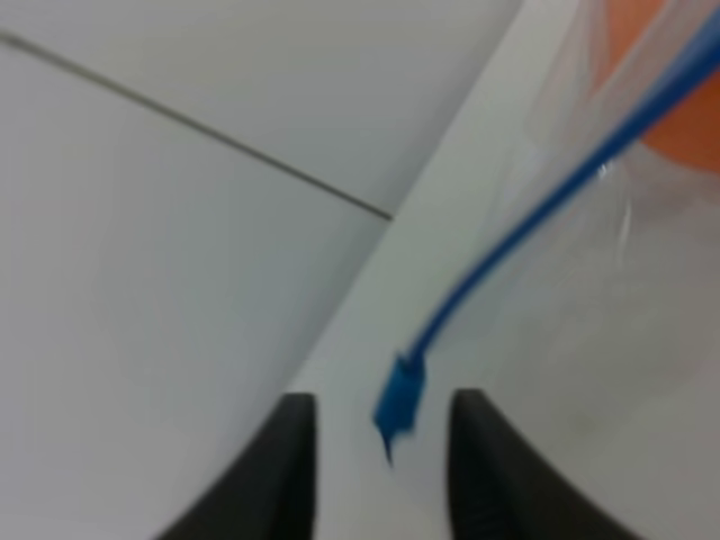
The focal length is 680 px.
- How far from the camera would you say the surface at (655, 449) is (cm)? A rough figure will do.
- 20 cm
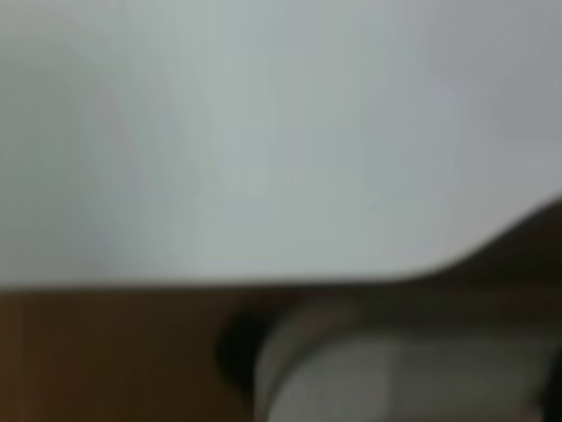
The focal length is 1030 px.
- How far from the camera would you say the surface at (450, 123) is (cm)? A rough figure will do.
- 27 cm
